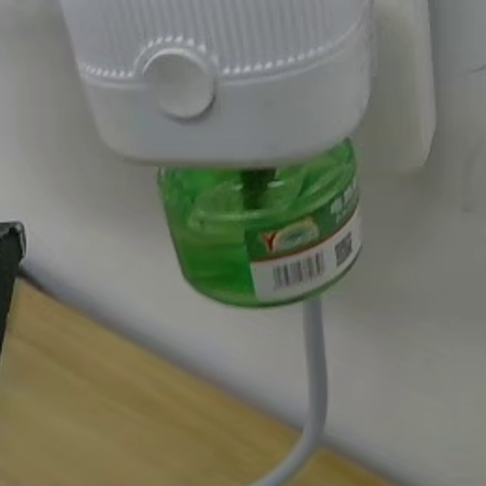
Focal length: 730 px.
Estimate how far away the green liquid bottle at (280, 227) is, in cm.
16.4
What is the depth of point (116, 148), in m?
0.142
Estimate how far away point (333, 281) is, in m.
0.165
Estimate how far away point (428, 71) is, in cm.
19.8
